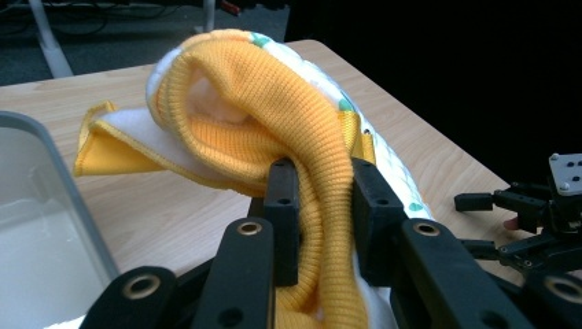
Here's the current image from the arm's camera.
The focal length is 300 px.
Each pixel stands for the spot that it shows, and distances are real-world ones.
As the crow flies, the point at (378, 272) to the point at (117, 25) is 76 inches.
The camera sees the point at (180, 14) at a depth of 72 inches.
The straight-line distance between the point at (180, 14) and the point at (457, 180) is 76 inches.
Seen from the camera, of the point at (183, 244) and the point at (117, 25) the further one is the point at (117, 25).
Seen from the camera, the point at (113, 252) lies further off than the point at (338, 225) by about 6 inches.
